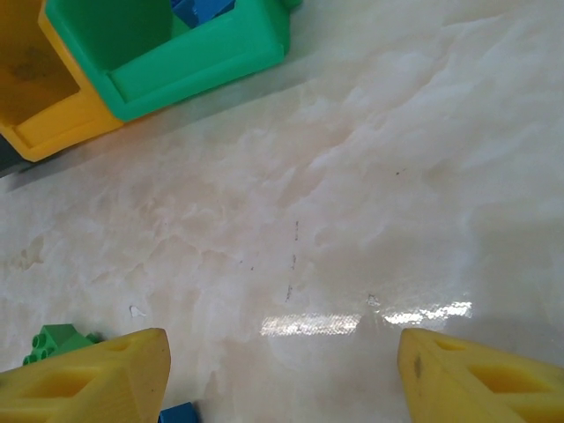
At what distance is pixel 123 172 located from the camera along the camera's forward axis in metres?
0.260

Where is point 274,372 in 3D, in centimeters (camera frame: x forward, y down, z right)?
(16.0, 7.3, -0.4)

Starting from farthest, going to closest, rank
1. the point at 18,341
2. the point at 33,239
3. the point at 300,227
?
the point at 33,239 > the point at 18,341 > the point at 300,227

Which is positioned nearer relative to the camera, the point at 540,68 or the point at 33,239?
the point at 540,68

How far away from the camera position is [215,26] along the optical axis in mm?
167

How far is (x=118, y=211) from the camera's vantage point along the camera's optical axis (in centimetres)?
25.2

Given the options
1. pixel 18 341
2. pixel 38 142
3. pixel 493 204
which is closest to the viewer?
pixel 493 204

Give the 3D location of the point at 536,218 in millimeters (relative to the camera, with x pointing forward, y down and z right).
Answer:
(120, 1, 89)

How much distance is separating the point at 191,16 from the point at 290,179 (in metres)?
0.117

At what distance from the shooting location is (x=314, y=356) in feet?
0.499

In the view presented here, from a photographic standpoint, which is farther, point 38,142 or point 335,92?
point 38,142

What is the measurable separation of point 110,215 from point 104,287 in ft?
0.174

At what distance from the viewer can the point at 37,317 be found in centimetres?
28.2

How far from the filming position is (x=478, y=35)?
5.67 inches

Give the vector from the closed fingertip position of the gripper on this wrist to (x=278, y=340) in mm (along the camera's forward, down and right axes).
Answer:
(70, 24, -3)

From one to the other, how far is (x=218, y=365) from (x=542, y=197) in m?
0.160

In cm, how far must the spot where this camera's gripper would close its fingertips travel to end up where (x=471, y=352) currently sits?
4.5

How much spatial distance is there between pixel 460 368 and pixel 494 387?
0.011 metres

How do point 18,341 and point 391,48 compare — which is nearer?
point 391,48

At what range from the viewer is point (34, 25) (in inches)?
11.43

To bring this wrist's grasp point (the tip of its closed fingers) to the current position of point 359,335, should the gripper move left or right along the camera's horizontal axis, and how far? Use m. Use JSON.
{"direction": "right", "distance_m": 0.032}

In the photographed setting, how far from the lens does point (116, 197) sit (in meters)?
0.258

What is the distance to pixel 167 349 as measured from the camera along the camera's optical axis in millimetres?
95

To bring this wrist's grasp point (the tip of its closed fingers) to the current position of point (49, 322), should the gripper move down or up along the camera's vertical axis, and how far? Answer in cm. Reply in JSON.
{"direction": "down", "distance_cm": 4.9}

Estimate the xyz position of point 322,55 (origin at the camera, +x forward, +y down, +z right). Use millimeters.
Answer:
(184, -86, 22)

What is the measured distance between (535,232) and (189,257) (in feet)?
0.551

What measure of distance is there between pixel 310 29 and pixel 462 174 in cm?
11.8
